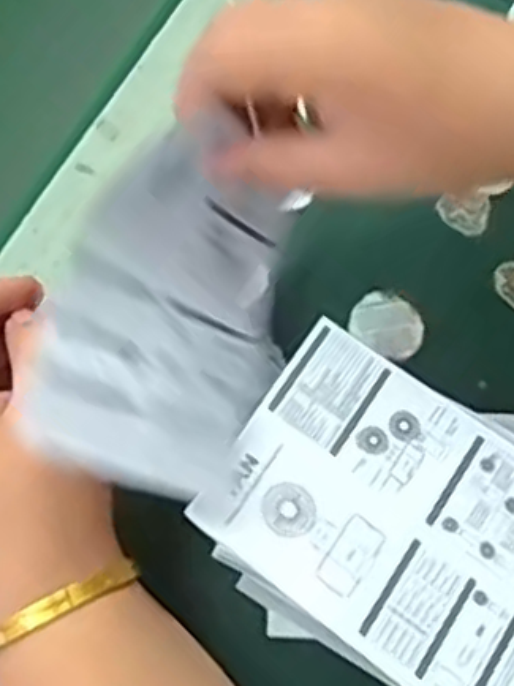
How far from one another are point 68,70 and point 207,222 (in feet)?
0.548

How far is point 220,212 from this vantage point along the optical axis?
0.365 metres

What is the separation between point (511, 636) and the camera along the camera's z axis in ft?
1.139

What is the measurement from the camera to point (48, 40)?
0.472 m

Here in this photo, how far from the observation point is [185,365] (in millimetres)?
350

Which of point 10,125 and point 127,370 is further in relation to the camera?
point 10,125

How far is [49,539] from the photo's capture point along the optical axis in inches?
13.37

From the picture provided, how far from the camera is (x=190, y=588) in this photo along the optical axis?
0.390 metres

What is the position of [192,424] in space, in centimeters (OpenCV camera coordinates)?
(-2.3, 2.8, 34.6)

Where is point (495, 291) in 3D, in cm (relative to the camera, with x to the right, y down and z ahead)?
(10.8, -2.4, 42.6)

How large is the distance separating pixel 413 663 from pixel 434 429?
0.080 m

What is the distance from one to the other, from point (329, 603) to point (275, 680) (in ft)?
0.183

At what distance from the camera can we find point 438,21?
300 millimetres

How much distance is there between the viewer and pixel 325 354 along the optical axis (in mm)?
369

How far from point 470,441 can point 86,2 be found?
300 millimetres

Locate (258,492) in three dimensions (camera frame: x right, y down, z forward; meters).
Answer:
(0.000, 0.054, 0.357)

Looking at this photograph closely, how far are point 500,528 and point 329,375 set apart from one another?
0.082 metres

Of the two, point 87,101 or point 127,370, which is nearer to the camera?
point 127,370

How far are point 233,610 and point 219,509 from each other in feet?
0.194

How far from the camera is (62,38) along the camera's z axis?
1.552ft

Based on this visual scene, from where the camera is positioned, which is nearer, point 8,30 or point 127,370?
point 127,370
